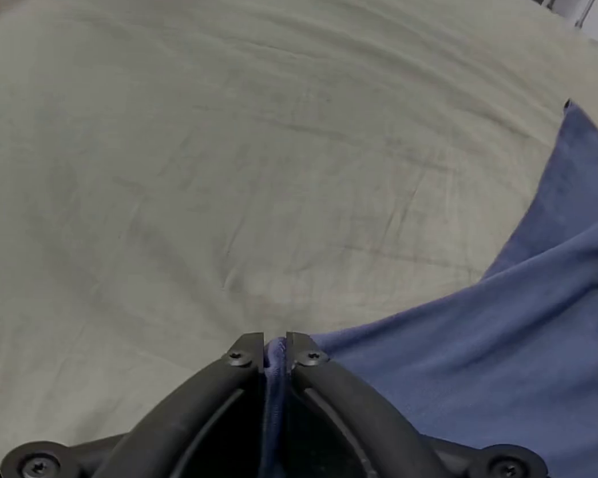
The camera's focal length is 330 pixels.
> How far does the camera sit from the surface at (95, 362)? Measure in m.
It's 0.102 m away.
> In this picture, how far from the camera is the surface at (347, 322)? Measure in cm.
Estimated at 12.7 cm.
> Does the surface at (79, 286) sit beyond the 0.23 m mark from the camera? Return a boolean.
false
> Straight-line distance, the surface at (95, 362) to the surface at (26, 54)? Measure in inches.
About 10.7 in.
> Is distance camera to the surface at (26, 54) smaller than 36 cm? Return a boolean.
true
